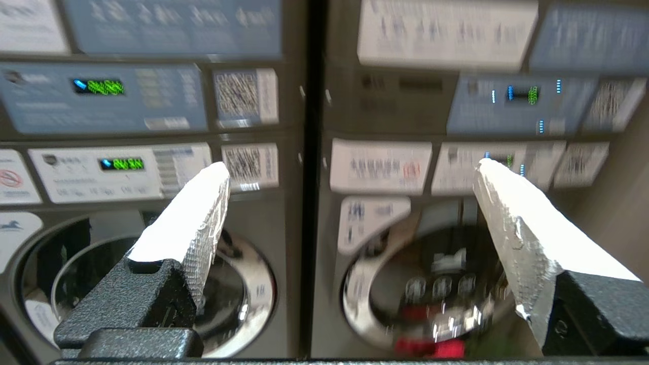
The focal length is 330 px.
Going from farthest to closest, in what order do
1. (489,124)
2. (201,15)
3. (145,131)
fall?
(489,124) > (145,131) > (201,15)

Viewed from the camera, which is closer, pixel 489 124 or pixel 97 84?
pixel 97 84

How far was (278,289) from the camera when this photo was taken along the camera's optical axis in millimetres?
828

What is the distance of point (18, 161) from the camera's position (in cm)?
53.4

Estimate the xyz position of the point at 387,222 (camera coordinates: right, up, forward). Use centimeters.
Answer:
(13.5, -8.6, 72.1)

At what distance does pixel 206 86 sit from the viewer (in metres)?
0.53

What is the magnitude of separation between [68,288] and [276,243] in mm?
452

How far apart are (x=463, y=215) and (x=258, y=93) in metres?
0.51

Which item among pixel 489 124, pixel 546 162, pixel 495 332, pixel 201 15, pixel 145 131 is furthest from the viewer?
pixel 495 332

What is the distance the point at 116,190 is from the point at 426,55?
0.59 meters

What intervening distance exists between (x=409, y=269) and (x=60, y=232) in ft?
2.48

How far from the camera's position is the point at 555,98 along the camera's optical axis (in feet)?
2.00

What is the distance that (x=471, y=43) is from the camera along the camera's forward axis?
0.53 meters

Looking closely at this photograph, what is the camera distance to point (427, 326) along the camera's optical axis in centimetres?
95.7

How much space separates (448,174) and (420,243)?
0.20 metres

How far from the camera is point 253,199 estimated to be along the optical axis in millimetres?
667

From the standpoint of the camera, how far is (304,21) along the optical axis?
53.5cm

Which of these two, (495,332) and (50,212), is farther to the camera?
(495,332)

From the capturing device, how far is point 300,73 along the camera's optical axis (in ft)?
1.87

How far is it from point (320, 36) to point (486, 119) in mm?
337

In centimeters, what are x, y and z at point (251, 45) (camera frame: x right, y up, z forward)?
(-11.5, 21.5, 51.2)

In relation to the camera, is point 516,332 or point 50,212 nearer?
point 50,212

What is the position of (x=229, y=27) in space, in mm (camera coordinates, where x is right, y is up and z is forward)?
(-143, 234, 492)
